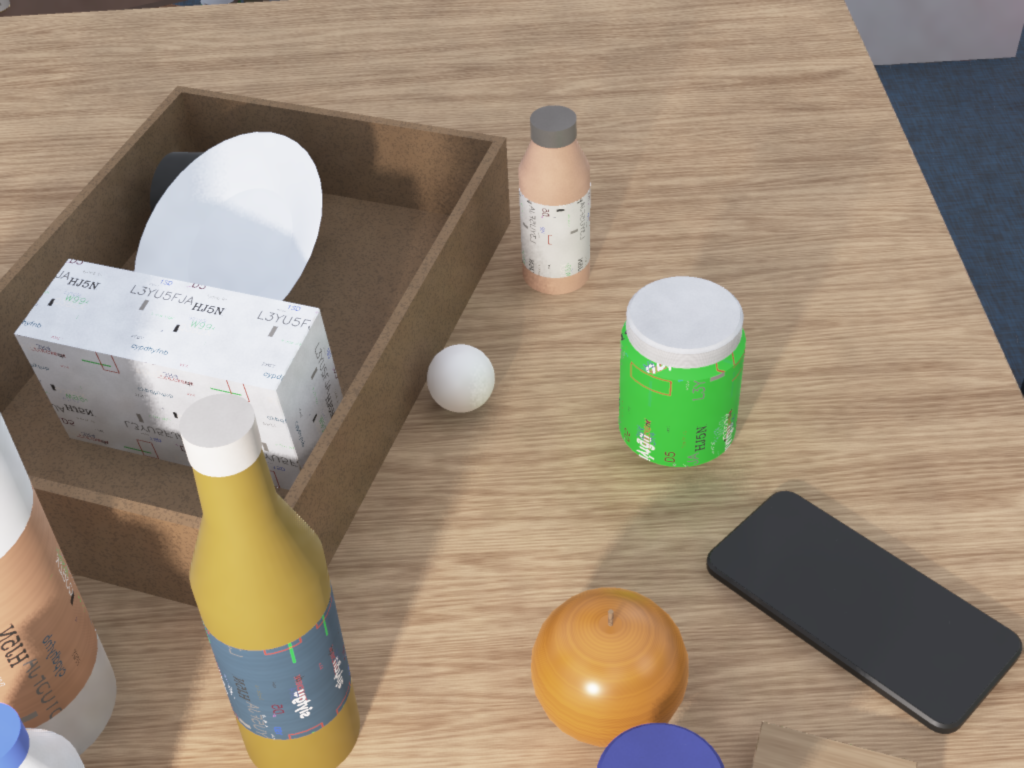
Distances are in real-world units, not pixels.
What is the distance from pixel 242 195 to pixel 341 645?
0.375m

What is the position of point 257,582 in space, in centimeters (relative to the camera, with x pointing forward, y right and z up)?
(57.0, -10.8, -8.4)

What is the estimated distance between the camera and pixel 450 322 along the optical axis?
90.1cm

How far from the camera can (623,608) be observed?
2.150 feet

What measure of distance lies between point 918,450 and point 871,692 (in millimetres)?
179

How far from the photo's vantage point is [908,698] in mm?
686

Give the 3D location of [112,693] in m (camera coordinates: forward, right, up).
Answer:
(0.708, -0.211, -0.163)

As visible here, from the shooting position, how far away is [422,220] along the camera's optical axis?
0.994m

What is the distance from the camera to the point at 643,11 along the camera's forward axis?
3.953 feet

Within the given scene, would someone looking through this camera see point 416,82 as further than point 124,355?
Yes

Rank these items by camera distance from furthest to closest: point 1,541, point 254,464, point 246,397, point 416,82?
point 416,82, point 246,397, point 1,541, point 254,464

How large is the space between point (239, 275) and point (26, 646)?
0.321m

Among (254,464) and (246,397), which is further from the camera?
(246,397)

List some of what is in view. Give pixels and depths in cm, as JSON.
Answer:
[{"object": "bottle", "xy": [266, 598], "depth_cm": 57.5}]

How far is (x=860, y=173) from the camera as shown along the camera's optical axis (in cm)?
102.0

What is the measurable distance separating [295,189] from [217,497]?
367mm

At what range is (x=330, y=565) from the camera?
771 mm

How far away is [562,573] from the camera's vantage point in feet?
2.496
